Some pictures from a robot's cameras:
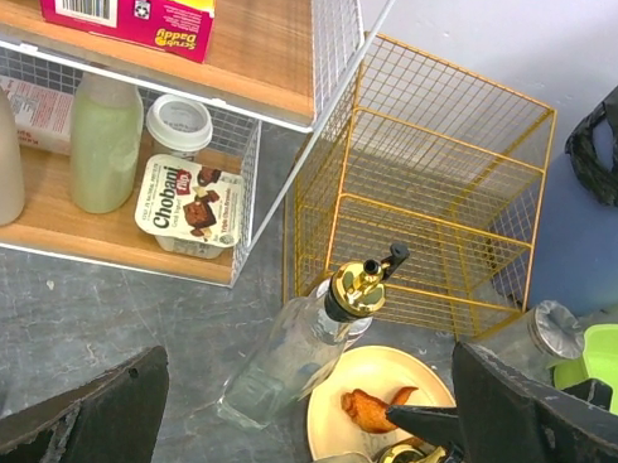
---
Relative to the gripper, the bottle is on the left.
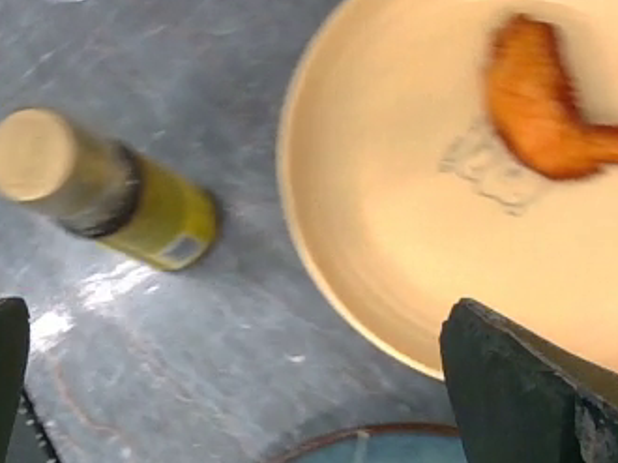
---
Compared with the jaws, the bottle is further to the left in the image.
